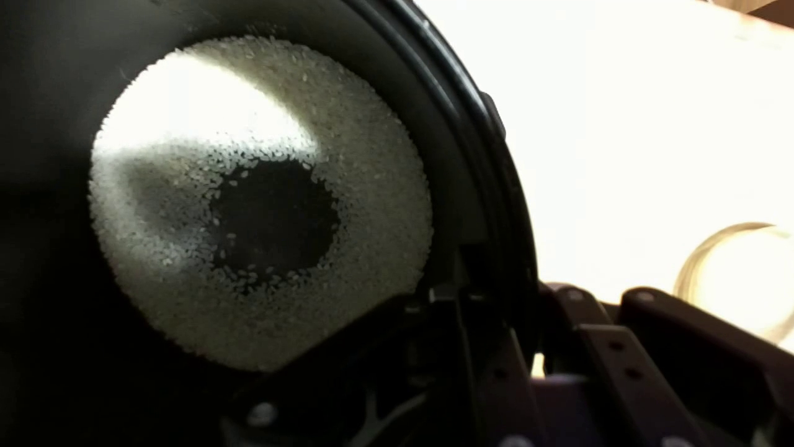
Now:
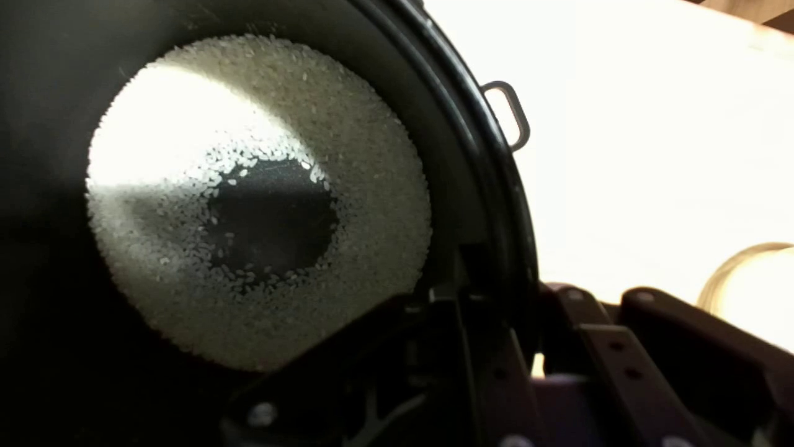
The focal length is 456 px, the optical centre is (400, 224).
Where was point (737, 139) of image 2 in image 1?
[719, 126]
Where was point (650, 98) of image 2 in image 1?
[637, 87]
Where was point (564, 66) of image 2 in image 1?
[556, 57]
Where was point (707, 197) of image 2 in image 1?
[689, 181]
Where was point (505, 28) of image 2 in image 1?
[500, 22]
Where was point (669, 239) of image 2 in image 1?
[653, 220]
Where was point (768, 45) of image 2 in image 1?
[753, 36]
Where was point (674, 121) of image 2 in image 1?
[660, 109]
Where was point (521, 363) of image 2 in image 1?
on the gripper
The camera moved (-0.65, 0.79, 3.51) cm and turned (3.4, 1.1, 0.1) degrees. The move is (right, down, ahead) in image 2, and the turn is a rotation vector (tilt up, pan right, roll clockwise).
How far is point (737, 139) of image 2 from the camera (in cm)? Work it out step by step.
Match in image 1: (719, 126)
Lens distortion: small
With the camera's turn undone = (719, 126) rotated by (-3.4, -1.1, -0.1) degrees = (703, 155)
Shift in x = 703 - 737 = -34 px
Pixels from centre = 703 - 400 = 303 px
Depth = (focal length * move right - pixels from centre * move ahead) / shift = (456 * (-0.65) - 303 * 3.51) / (-34) = (-296.4 - 1063.53) / (-34) = -1359.93 / (-34) = 40.0 cm
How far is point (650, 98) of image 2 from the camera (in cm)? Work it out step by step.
Match in image 1: (637, 87)
Lens distortion: small
With the camera's turn undone = (637, 87) rotated by (-3.4, -1.1, -0.1) degrees = (622, 117)
Shift in x = 622 - 650 = -28 px
Pixels from centre = 622 - 400 = 222 px
Depth = (focal length * move right - pixels from centre * move ahead) / shift = (456 * (-0.65) - 222 * 3.51) / (-28) = (-296.4 - 779.22) / (-28) = -1075.62 / (-28) = 38.4 cm
